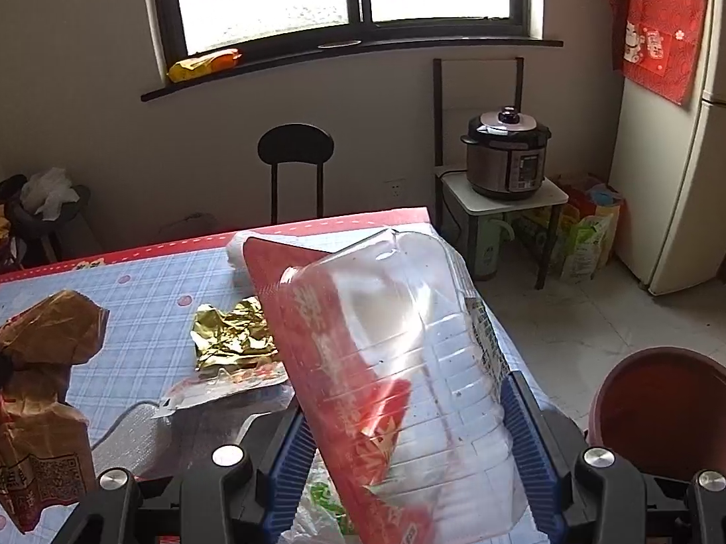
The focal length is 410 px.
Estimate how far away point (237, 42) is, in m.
1.20
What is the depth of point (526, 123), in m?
1.22
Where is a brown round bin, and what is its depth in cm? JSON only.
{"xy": [677, 422], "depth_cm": 48.0}
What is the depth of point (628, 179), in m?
1.52
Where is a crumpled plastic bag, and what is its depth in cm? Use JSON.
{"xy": [326, 523], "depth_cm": 23.6}
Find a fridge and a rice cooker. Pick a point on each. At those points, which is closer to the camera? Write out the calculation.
Fridge: pixel (697, 124), depth ≈ 106.3 cm
Rice cooker: pixel (509, 158), depth ≈ 120.5 cm
Comparison: 106.3 < 120.5
Closer to the camera: fridge
